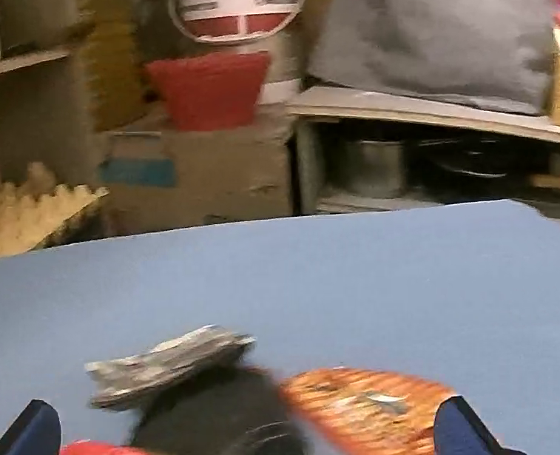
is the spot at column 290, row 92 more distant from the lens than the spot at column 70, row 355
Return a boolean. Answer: true
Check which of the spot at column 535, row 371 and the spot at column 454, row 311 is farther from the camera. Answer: the spot at column 454, row 311
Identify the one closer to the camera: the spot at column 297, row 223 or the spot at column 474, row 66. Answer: the spot at column 297, row 223
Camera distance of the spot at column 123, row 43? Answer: roughly 87.9 centimetres
